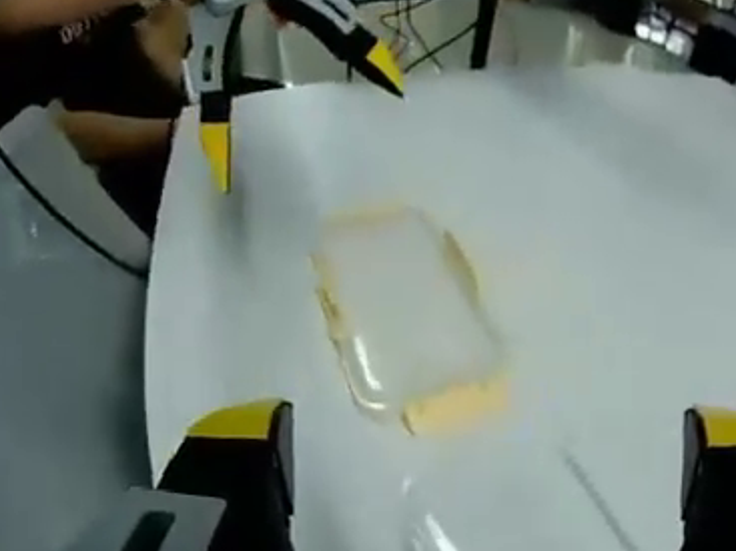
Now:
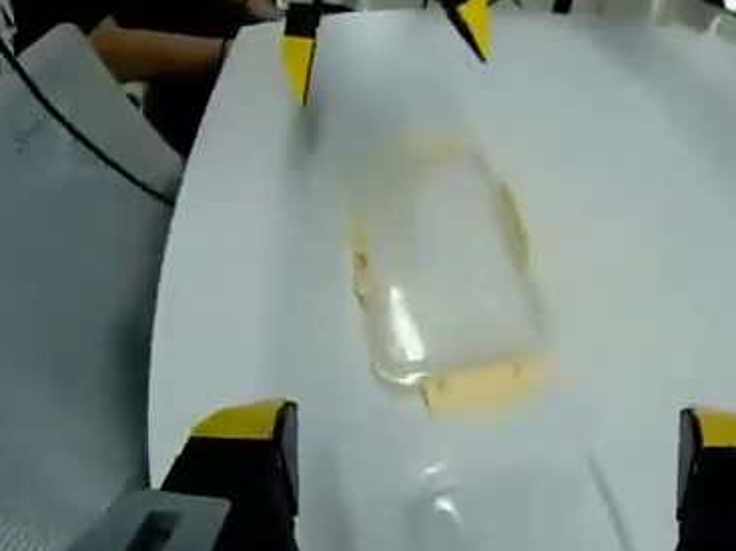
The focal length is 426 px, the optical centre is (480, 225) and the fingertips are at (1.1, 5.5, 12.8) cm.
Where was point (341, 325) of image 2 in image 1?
[320, 366]
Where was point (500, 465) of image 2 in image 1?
[482, 472]
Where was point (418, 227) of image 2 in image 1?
[373, 279]
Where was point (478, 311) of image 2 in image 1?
[441, 342]
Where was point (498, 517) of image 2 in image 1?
[489, 520]
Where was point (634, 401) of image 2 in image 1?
[600, 404]
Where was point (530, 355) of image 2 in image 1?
[495, 375]
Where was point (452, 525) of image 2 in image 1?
[446, 531]
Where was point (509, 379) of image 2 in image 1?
[479, 397]
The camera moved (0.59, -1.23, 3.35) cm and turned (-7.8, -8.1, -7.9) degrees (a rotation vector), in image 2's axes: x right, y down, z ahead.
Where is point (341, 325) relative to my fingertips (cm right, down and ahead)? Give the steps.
Match in image 1: (320, 366)
Lens distortion: too large to triangulate
Depth ≈ 23.3 cm
Right of the camera ≈ -8.0 cm
Down from the camera ≈ 5.8 cm
From the fingertips = (right, down, depth) - fingertips = (-8.0, 5.8, 23.3) - (1.1, 5.5, 12.8) = (-9.1, 0.3, 10.5) cm
Between the fingers? no
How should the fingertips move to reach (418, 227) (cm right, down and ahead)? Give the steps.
Match in image 1: (373, 279)
Lens distortion: too large to triangulate
Depth ≈ 28.5 cm
Right of the camera = (x - centre x) × depth / focal length = (418 - 480) × 28.5 / 426 = -4.1 cm
Down from the camera = (y - centre y) × depth / focal length = (227 - 225) × 28.5 / 426 = 0.1 cm
From the fingertips = (right, down, depth) - fingertips = (-4.1, 0.1, 28.5) - (1.1, 5.5, 12.8) = (-5.2, -5.4, 15.7) cm
Between the fingers? no
